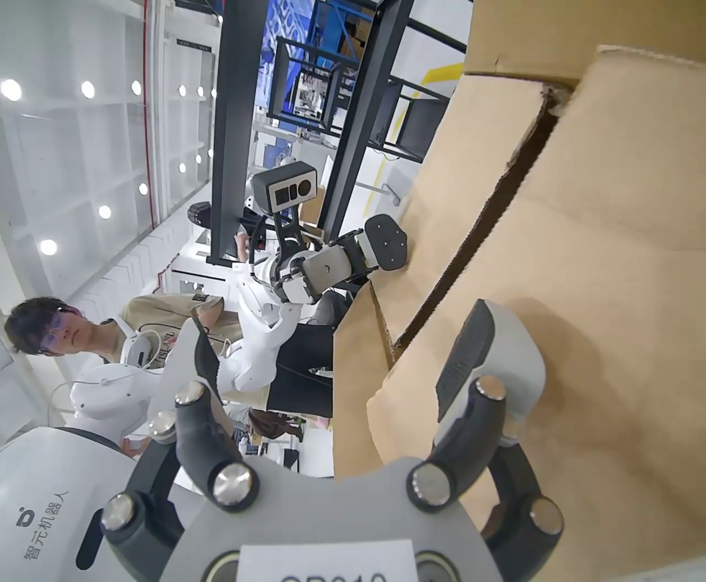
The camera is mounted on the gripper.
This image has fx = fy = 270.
From where the picture was taken, the spot at (54, 271) is about 338.1 cm away.
Between the spot at (108, 52) and the spot at (405, 549), the object deeper in the scene is the spot at (108, 52).
The spot at (67, 478) lies at roughly 30.7 cm from the camera.
distance from the spot at (563, 502) to the spot at (159, 238) is roughly 560.8 cm
When the spot at (116, 506) and the spot at (563, 502) are compared by distance to the camera, the closer is the spot at (116, 506).
In this image, the depth of the spot at (159, 238) is roughly 452.9 cm.
